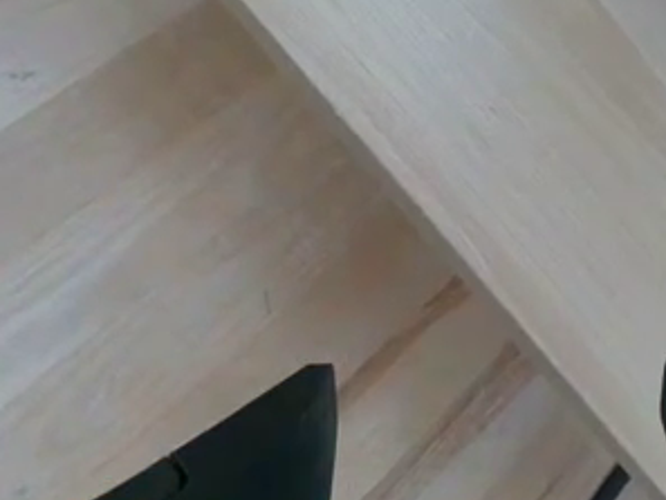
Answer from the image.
How far is the shelf seen at (604, 140) away from point (1, 229)? A rough figure will do.
Answer:
251mm
What depth would a depth sensor at the camera report for the shelf seen at (604, 140)? A rough figure will do.
Answer:
253mm, roughly.
does point (364, 265) sit further than 710mm away from the lens
True or false?
Answer:
false
Depth order question: does point (131, 467) come after point (588, 377) going away from the camera? True or false?
Answer:
true
quick check: point (465, 415) or point (458, 142) closer to cam?
Answer:
Point (458, 142) is the nearer one.
What depth does the camera see point (1, 229) at? A rough figure will do.
Answer:
The depth is 329mm.
